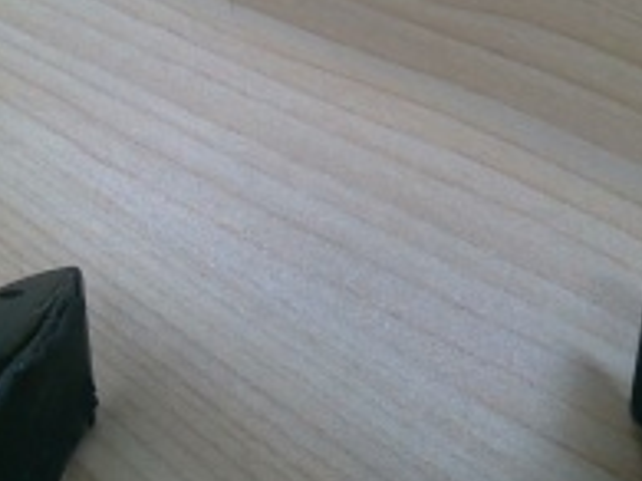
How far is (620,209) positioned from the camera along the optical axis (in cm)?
12.4

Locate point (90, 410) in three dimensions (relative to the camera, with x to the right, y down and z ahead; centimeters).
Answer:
(-3.4, 2.5, 10.4)

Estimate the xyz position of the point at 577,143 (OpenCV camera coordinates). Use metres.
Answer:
(0.046, -0.017, 0.130)

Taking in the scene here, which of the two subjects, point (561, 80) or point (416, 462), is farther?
point (561, 80)

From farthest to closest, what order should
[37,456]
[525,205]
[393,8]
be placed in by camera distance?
[393,8] → [525,205] → [37,456]

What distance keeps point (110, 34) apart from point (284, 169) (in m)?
0.047

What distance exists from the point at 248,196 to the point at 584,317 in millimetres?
58

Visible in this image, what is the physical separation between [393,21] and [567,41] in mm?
34

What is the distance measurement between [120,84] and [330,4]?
45mm

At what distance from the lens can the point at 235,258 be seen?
117mm

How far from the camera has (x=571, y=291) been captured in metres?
0.116

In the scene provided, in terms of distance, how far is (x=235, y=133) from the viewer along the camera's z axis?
129 millimetres

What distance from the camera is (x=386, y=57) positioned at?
139 millimetres

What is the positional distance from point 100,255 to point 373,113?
5.5cm

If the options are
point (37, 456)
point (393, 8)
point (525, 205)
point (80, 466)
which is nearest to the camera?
point (37, 456)

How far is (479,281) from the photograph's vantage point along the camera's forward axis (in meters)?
0.116

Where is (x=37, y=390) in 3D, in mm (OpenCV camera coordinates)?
(-29, 16, 73)

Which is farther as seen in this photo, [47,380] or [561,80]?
[561,80]

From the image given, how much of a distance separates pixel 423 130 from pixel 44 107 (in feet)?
0.228

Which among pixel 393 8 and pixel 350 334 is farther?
pixel 393 8

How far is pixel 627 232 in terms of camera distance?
0.122 m

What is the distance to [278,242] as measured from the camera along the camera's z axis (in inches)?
4.68

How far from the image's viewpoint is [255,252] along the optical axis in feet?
0.386
